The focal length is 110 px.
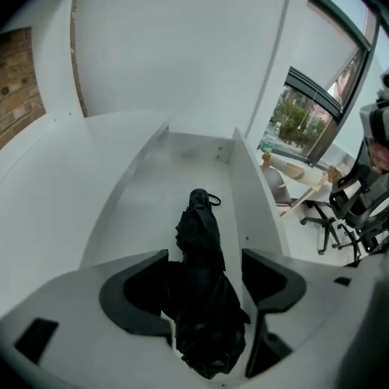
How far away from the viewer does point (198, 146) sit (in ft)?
1.090

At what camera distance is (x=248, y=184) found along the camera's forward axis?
200mm

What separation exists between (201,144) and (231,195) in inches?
6.89

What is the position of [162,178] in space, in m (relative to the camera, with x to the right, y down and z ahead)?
(-0.084, -0.040, 0.292)

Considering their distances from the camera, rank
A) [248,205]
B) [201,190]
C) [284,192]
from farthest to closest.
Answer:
[284,192]
[201,190]
[248,205]

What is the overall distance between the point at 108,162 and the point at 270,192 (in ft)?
0.771

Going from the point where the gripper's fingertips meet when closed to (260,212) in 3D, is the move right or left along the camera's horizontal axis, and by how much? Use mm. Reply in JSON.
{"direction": "right", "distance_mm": 79}

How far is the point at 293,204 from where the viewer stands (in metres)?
0.541

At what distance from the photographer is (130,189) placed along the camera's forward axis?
260mm

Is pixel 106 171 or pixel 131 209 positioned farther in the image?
pixel 131 209

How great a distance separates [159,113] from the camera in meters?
0.271

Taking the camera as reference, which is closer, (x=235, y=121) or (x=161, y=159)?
(x=161, y=159)

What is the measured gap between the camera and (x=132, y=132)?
19.1cm

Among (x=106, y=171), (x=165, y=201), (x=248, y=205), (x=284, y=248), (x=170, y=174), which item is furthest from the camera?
(x=170, y=174)

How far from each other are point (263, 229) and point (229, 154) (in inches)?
10.47

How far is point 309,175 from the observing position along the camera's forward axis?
29.1cm

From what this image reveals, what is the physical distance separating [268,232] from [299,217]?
1.313m

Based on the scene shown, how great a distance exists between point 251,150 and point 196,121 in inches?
19.51

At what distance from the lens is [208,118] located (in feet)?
1.859

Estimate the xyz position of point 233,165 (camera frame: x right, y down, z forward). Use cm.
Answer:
(10.6, -7.9, 29.7)

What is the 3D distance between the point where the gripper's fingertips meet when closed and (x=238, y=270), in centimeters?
12.4

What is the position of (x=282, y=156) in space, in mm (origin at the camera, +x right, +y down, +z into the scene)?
(855, -372, 898)

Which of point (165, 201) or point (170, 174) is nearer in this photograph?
point (165, 201)

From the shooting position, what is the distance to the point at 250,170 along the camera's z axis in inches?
7.87

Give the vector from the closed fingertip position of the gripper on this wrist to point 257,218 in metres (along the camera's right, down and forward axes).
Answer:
(0.078, -0.015, 0.051)

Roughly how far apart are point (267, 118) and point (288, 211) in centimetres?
58.5

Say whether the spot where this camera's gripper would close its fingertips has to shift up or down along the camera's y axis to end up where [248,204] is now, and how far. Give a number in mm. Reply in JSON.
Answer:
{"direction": "up", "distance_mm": 36}
